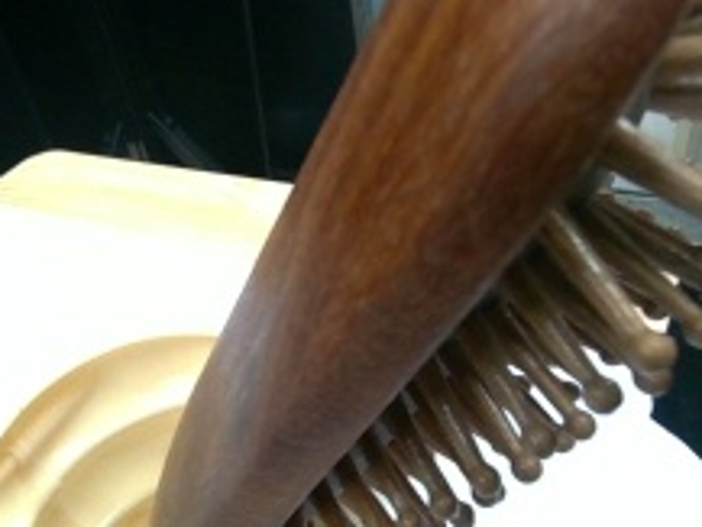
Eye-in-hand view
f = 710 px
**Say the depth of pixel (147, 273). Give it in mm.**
Around 373 mm

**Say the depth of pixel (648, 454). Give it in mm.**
Around 253 mm

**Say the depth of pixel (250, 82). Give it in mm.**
Around 1417 mm

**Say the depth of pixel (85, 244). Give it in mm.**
Around 404 mm

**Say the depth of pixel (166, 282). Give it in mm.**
Around 363 mm

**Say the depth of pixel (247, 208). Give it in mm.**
Around 435 mm

